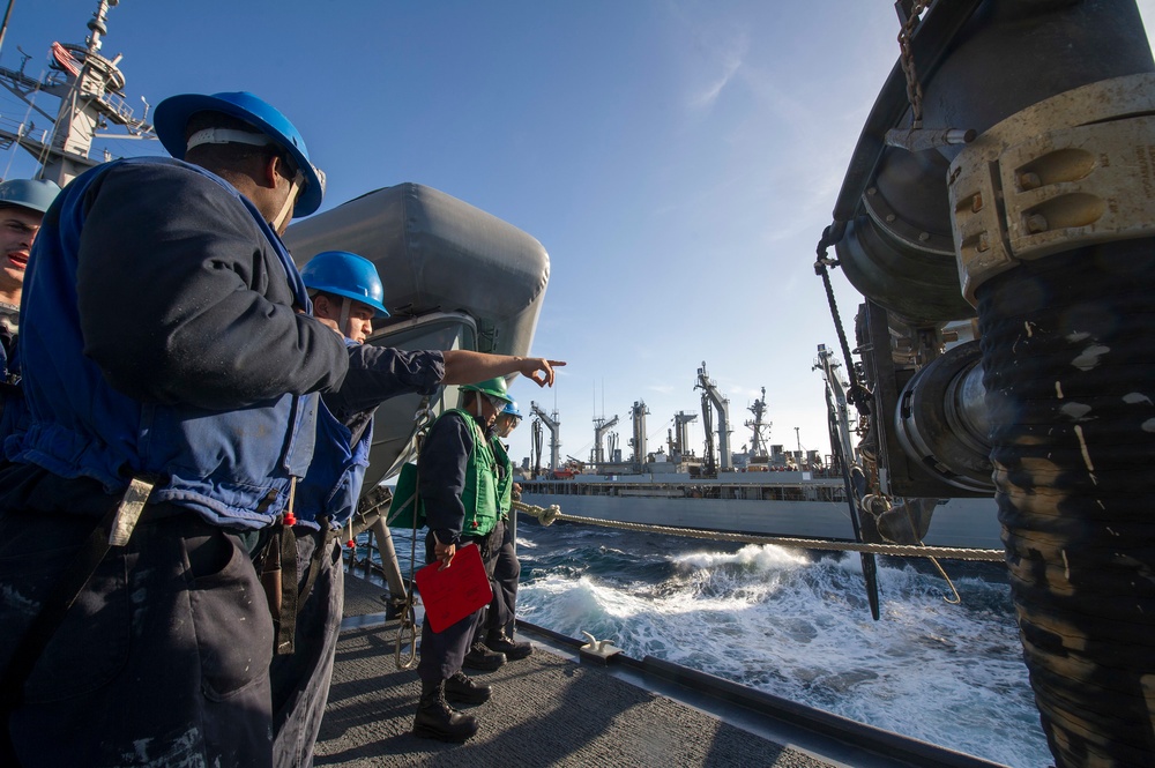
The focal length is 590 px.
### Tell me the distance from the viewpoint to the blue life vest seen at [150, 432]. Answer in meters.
~1.052 m

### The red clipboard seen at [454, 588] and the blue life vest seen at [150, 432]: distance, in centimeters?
~153.2 cm

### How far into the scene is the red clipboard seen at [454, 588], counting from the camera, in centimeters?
~236.8 cm

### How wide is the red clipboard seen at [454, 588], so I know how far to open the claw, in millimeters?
~270 mm

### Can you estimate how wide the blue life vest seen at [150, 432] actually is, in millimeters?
~569 mm

